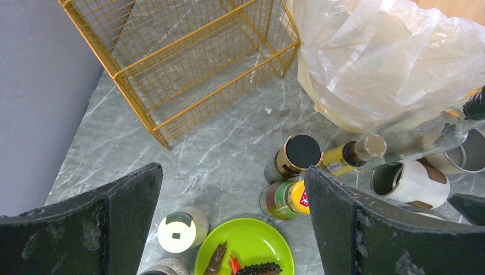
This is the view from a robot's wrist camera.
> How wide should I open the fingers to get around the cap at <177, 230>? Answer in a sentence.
I'd estimate 46 mm.
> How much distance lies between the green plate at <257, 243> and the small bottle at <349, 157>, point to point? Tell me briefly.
Estimated: 196 mm.
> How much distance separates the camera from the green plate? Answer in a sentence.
The green plate sits about 394 mm away.
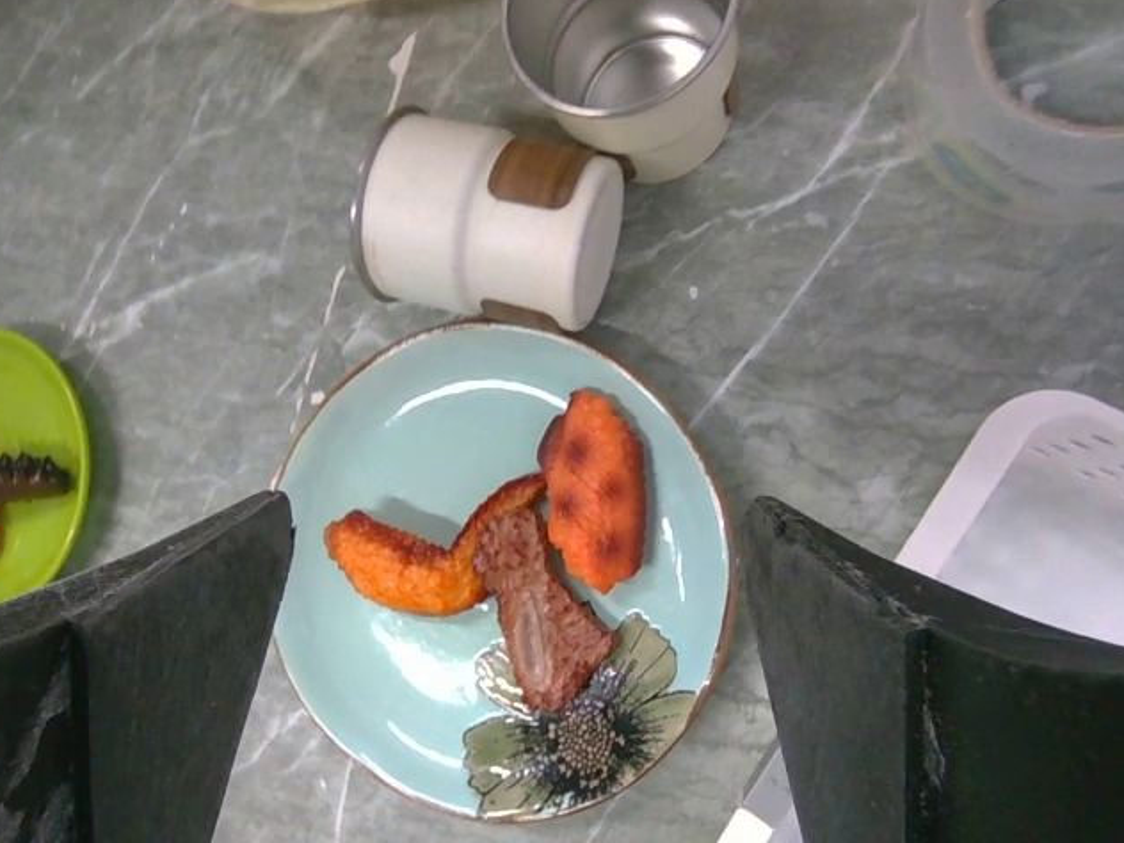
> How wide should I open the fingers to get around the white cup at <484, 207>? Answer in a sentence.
I'd estimate 68 mm.
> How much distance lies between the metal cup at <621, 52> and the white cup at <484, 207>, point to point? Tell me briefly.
Estimated: 107 mm.
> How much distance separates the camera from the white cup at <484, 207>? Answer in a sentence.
The white cup at <484, 207> sits about 268 mm away.
